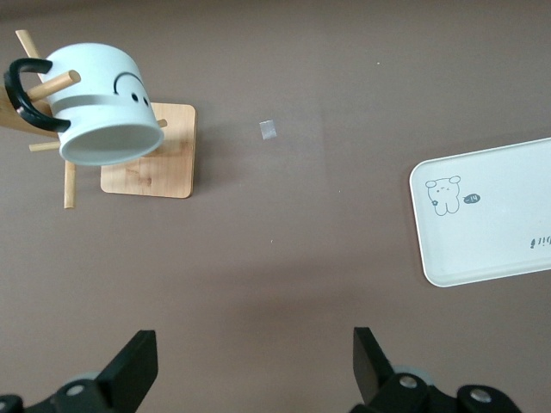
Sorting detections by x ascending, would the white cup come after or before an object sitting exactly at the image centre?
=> before
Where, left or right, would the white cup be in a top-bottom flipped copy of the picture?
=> left
